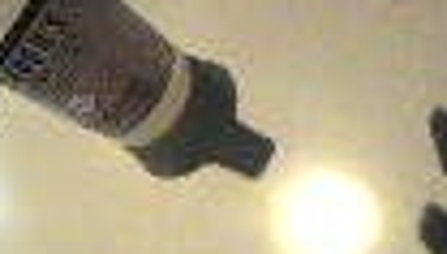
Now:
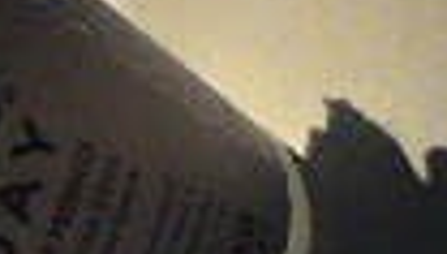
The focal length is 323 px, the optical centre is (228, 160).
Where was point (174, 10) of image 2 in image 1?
hidden
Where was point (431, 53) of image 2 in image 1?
[180, 28]
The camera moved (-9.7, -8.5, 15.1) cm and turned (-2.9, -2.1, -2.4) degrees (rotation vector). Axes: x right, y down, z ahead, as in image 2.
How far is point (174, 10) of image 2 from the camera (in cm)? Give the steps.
Match in image 1: hidden, so can't triangulate
Depth ≈ 19.9 cm
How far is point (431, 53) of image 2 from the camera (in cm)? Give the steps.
Match in image 1: (180, 28)
Lens distortion: too large to triangulate
Depth ≈ 9.8 cm
